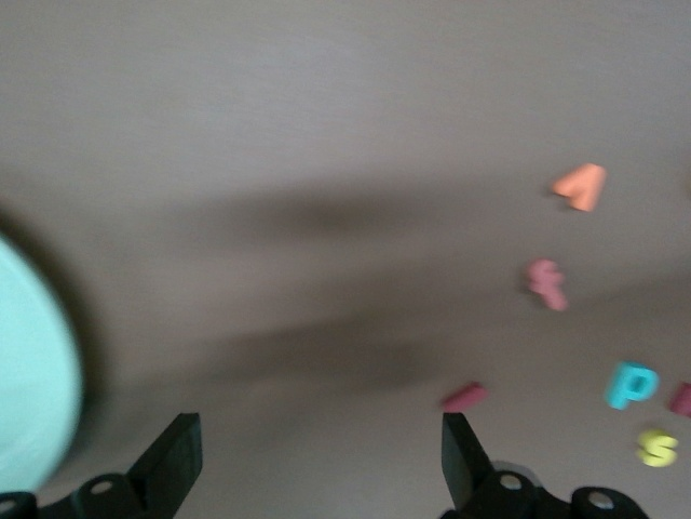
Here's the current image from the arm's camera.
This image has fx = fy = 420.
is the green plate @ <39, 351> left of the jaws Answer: Yes
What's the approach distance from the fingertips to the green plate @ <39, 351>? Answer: About 0.050 m
